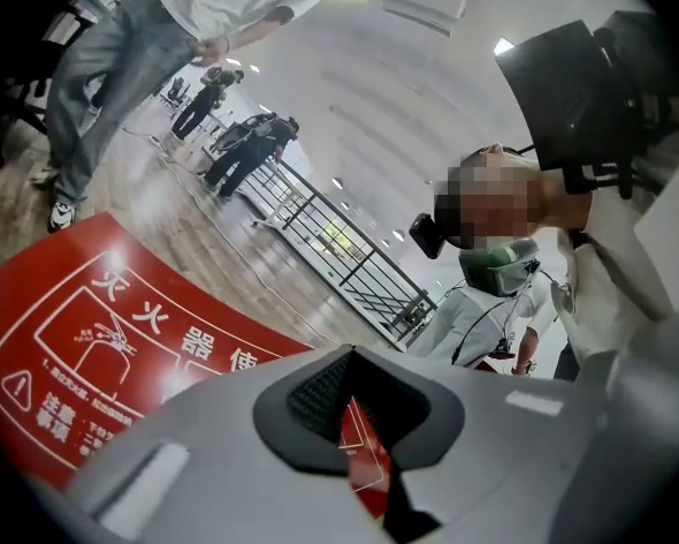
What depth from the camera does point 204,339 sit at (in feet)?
0.364

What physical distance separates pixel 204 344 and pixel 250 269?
1416mm

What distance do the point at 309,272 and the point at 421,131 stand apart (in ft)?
11.730

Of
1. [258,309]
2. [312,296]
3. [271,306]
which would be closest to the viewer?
[258,309]

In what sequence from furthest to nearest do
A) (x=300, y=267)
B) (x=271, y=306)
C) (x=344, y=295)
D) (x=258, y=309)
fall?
(x=344, y=295) → (x=300, y=267) → (x=271, y=306) → (x=258, y=309)

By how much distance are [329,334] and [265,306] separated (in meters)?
0.687

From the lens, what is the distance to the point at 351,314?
265.2cm

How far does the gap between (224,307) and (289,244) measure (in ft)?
9.845

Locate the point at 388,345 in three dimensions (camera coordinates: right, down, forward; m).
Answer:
(0.798, 1.222, 2.711)

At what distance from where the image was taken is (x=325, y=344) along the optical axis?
4.542 ft

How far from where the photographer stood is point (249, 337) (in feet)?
0.487

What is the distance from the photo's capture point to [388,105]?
262.3 cm

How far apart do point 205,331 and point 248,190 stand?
3662 millimetres

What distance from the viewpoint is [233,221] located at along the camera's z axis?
1.755 m

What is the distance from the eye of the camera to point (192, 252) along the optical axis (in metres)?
0.907

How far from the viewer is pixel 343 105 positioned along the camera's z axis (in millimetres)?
3109

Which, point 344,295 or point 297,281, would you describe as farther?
point 344,295

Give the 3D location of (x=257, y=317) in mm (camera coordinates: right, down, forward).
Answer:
(-504, 281, 1007)

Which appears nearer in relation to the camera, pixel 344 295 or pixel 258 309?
pixel 258 309

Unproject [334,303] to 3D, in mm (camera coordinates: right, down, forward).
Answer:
(-74, 443, 2413)

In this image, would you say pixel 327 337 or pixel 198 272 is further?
pixel 327 337

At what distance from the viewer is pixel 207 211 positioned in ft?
4.670

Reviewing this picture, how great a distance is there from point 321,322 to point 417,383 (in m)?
1.675
